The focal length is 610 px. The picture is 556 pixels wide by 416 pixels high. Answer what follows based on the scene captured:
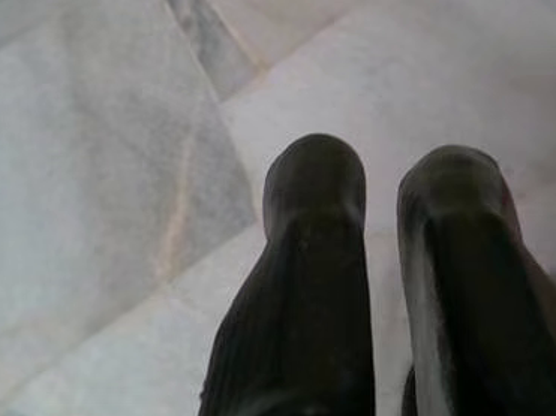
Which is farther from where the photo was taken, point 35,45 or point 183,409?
point 35,45

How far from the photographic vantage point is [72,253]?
2.117 feet

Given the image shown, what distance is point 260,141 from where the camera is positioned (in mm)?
635

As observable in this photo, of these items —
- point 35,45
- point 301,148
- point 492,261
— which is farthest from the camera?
point 35,45

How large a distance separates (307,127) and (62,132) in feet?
0.86

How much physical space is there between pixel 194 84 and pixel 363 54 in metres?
0.18

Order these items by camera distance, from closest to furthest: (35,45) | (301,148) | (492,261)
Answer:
(492,261) → (301,148) → (35,45)

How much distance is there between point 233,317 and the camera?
0.08 meters

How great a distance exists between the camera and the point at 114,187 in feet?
2.13

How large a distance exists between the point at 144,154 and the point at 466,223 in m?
0.60

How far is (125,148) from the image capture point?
656 millimetres

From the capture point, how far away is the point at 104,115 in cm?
66.6

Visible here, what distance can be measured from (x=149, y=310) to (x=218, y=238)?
96 mm

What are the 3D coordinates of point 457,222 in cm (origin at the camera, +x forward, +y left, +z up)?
(7.3, -2.2, -0.2)

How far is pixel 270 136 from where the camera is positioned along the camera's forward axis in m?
0.64

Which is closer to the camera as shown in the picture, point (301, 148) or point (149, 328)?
point (301, 148)

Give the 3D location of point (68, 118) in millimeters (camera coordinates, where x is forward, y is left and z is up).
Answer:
(672, 224, 97)

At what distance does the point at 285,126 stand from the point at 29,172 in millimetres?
275

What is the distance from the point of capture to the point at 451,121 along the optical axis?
609 mm

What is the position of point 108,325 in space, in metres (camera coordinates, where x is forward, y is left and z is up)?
(0.627, 0.164, -0.114)

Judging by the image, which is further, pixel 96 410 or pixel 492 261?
pixel 96 410

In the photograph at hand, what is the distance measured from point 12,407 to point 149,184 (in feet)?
0.81

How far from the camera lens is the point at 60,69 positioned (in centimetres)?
68.5
